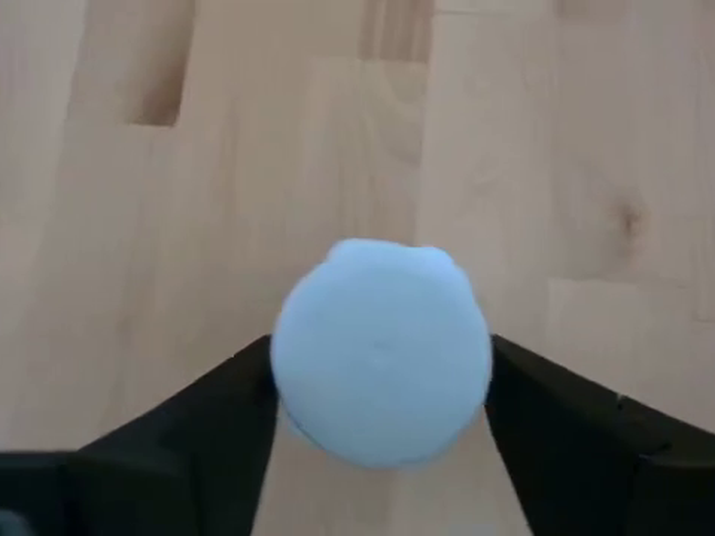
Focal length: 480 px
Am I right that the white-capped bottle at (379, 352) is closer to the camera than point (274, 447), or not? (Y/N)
Y.
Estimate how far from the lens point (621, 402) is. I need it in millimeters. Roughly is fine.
74
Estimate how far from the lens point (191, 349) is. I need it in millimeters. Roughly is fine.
172
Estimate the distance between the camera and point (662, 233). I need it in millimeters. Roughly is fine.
172
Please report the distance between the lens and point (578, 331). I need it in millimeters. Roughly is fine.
168
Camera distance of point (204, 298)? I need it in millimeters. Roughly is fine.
175
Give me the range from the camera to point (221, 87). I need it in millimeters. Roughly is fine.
187
